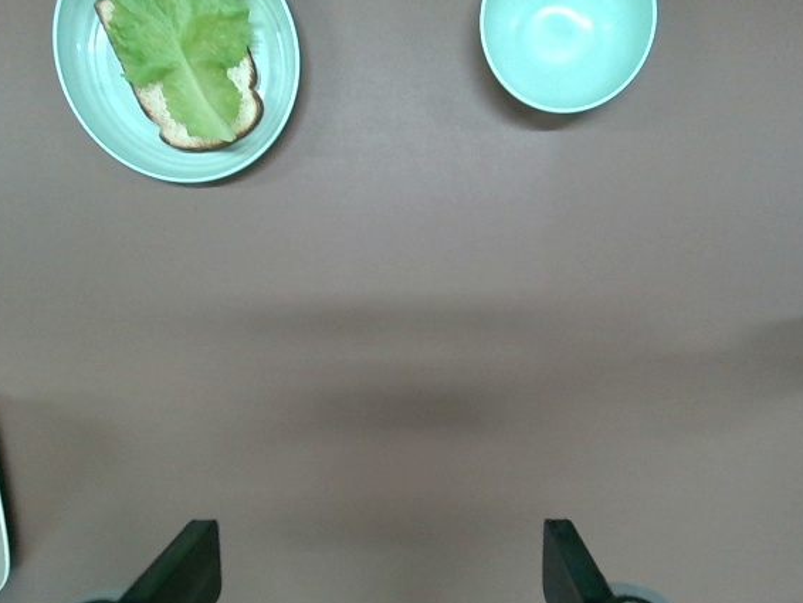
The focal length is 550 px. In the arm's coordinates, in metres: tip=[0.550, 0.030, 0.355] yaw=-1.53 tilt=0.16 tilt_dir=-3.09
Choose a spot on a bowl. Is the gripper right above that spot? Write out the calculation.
Bowl: pixel (565, 40)
Spot straight below the gripper: (404, 296)
Error right in the picture ≈ 0.140 m
Error up in the picture ≈ 0.214 m
Picture right, in the arm's axes = (cos(yaw), sin(yaw)) = (cos(-1.53), sin(-1.53)) = (0.041, -0.999)
Picture up, in the arm's axes = (-sin(yaw), cos(yaw)) = (0.999, 0.041)
Move = error right · picture right + error up · picture up = 0.140 · (0.041, -0.999) + 0.214 · (0.999, 0.041) = (0.220, -0.131) m
New position = tip + move = (0.550, 0.030) + (0.220, -0.131) = (0.770, -0.101) m
Distance to move = √(0.220² + (-0.131)²) = 0.256 m
Lined up (within 0.02 m)? 0.256 ≥ 0.02, so no
